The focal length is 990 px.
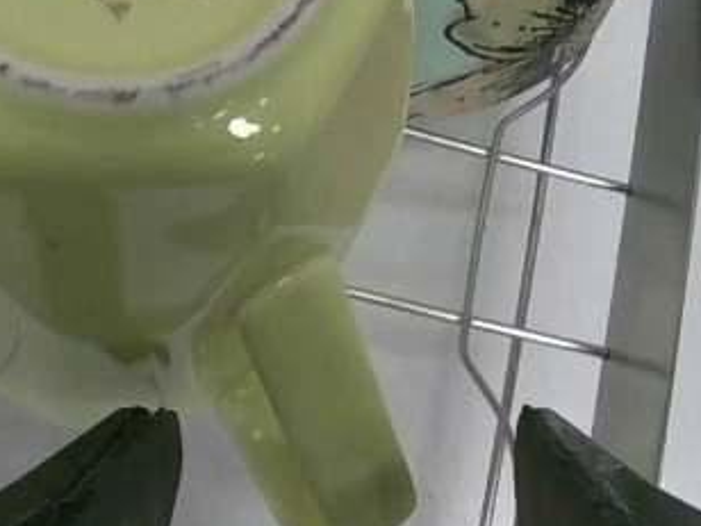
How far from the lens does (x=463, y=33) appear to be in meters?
0.200

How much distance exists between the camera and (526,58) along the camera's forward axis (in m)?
0.215

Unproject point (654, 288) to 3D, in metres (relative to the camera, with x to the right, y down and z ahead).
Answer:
(0.064, 0.005, 0.207)

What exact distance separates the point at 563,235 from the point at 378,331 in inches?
2.37

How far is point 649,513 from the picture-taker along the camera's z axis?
0.099 meters

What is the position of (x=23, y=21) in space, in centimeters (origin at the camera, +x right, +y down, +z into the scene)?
(-3.3, -2.4, 10.1)

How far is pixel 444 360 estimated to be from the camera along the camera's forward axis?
261mm

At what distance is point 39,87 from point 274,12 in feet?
0.082

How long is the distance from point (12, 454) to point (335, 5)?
0.167 meters

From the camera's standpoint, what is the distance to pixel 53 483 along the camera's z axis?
0.352 feet

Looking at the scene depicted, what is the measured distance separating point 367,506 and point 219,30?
0.069 m

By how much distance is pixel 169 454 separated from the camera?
14.2 cm

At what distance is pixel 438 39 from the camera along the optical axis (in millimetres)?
200

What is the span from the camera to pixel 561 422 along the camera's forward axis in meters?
0.131

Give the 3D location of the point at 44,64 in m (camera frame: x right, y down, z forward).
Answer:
(-0.031, -0.020, 0.099)

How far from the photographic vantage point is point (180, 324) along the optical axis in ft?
0.400

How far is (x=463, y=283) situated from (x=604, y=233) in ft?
0.145
